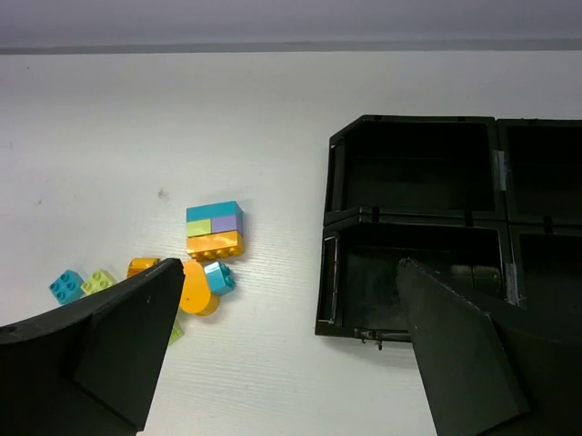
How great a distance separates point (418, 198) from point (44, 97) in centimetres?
61.9

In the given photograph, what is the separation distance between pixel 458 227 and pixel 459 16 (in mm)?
351

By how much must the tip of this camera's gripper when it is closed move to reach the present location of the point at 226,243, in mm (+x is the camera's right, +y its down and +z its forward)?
(-71, 11, 271)

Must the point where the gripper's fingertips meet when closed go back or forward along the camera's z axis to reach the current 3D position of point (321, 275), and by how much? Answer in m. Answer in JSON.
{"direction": "forward", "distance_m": 0.239}

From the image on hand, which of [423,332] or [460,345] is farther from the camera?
[423,332]

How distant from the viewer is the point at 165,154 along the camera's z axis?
51.6 centimetres

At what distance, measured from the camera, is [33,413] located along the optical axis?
0.07m

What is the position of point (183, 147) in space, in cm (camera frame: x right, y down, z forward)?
(-15.1, -10.0, 51.7)

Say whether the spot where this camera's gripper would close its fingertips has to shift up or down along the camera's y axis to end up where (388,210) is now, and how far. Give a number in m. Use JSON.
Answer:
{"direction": "up", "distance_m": 0.027}

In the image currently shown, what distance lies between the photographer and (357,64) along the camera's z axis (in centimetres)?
52.8

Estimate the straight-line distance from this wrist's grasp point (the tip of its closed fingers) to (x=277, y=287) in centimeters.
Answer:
28.2

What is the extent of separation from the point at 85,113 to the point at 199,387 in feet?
1.50

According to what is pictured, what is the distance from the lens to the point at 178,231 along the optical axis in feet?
1.54

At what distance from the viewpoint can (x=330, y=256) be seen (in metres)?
0.39

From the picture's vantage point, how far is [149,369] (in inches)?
4.60

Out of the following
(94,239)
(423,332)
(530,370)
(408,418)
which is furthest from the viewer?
(94,239)

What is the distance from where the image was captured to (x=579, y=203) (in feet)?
1.33

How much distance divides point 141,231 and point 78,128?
0.732 ft

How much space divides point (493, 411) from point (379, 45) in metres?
0.56

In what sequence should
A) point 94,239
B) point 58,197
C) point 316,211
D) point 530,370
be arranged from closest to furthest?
point 530,370 → point 316,211 → point 94,239 → point 58,197

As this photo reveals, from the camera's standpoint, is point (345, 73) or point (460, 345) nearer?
point (460, 345)

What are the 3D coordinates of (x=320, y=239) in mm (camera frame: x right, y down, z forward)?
(40, 28, 438)

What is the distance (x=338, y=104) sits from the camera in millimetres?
507

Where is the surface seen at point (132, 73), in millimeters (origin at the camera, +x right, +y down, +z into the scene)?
(-257, -237, 588)

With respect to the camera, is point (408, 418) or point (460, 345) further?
point (408, 418)

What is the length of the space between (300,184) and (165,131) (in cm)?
22.5

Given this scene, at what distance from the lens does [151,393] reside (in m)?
0.12
